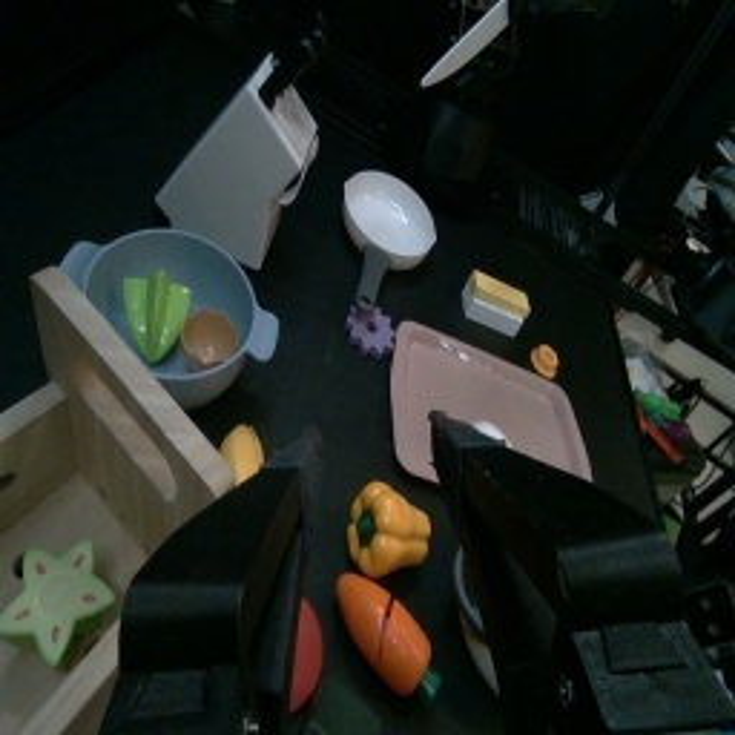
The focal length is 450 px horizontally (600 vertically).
How far back from the lens is the spot at (581, 598)?

About 71 mm.

How far away from the viewer does the spot at (656, 590) sit?

About 72 mm.

What's the distance from my viewpoint to the spot at (670, 604)?

About 72 mm.

How far does the camera sit from the spot at (162, 633)?

About 69 mm.

